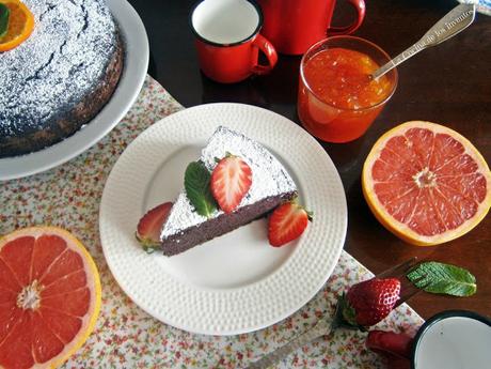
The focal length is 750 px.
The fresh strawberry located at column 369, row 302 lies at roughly 556 millimeters from the camera.
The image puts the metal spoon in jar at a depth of 649 millimeters.
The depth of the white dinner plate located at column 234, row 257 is 614 millimeters.
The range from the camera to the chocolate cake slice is 615 millimeters.
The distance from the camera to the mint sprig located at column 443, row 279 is 605 millimeters.
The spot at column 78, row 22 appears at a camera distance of 633 millimeters.
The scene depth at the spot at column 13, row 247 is 582 millimeters.
